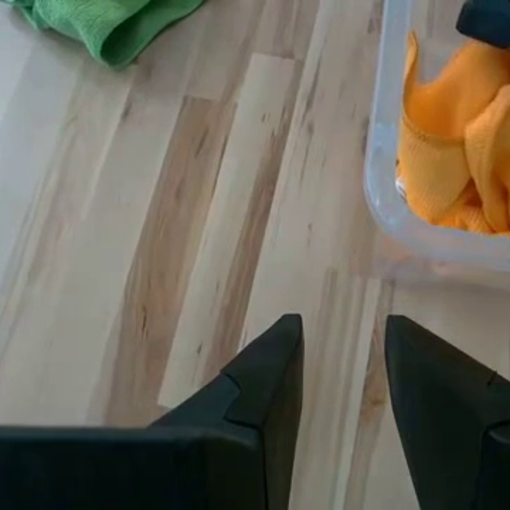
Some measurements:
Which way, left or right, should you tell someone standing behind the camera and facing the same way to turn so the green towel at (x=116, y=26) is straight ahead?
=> left
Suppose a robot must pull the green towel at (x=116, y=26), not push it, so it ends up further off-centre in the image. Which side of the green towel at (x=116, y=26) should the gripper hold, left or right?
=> left
